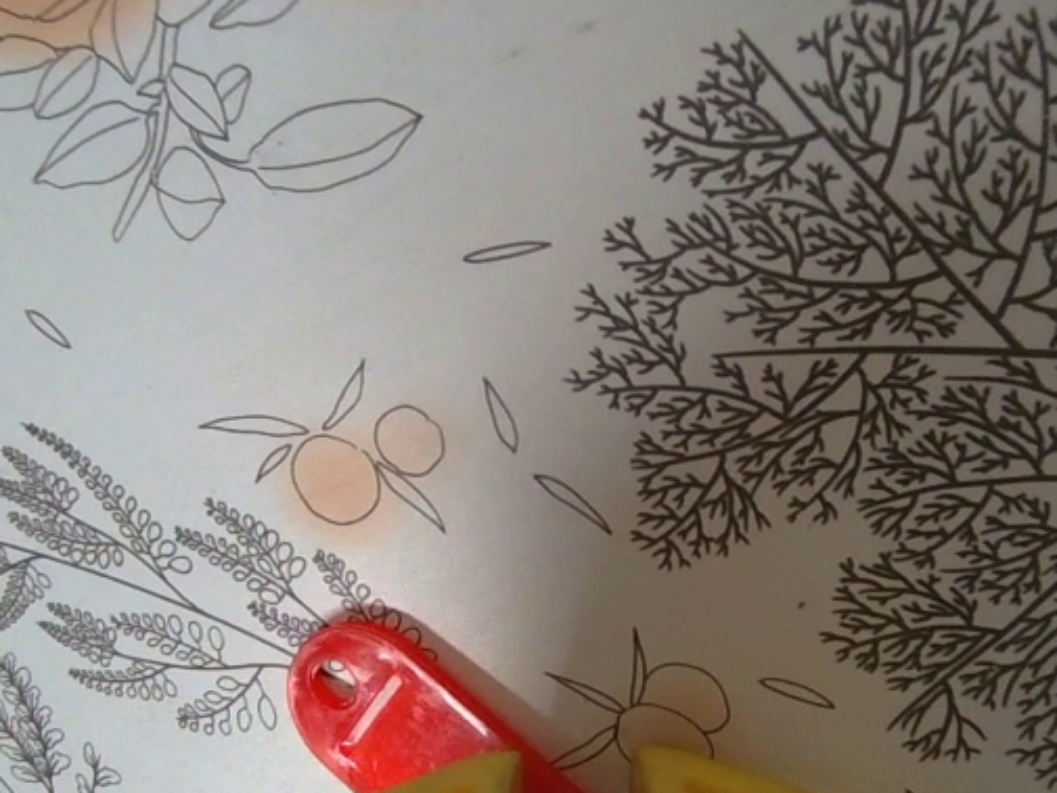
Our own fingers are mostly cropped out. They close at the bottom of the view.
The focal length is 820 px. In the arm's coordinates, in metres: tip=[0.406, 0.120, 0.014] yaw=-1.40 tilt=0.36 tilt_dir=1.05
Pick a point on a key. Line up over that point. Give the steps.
Key: pixel (407, 712)
Going straight down, the gripper lands at: (582, 781)
Offset right in the picture: about -0.021 m
Offset up in the picture: about 0.007 m
Picture right, in the arm's axes = (cos(yaw), sin(yaw)) = (cos(-1.40), sin(-1.40)) = (0.170, -0.985)
Picture up, in the arm's axes = (-sin(yaw), cos(yaw)) = (0.985, 0.170)
Move = offset right * picture right + offset up * picture up = -0.021 * (0.170, -0.985) + 0.007 * (0.985, 0.170) = (0.003, 0.022) m
Goal = tip + move = (0.406, 0.120) + (0.003, 0.022) = (0.409, 0.142) m
Distance to move = sqrt(0.003^2 + 0.022^2) = 0.022 m
Lined up to begin with (within 0.02 m)? 0.022 >= 0.02, so no
